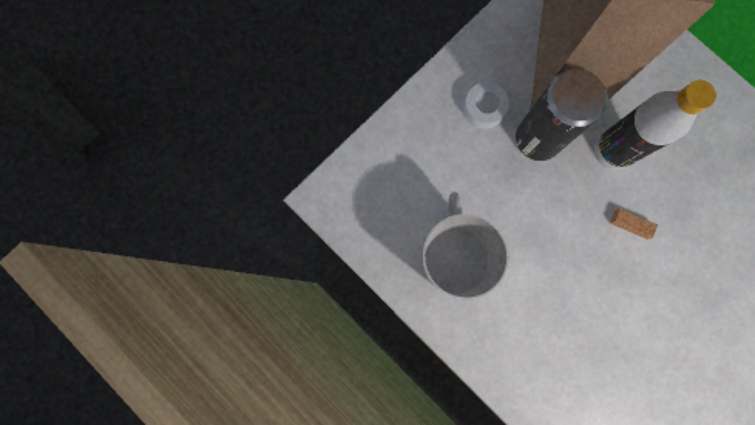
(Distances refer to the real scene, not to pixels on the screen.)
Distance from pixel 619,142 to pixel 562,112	11.7 centimeters
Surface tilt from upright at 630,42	0°
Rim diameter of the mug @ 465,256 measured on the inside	9.3 centimeters
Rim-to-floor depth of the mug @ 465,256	7.2 centimeters
